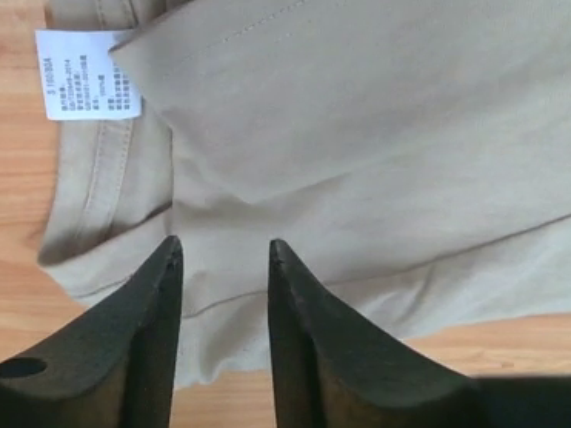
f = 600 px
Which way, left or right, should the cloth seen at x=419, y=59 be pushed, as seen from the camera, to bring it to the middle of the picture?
left
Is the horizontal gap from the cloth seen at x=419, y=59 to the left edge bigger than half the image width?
yes
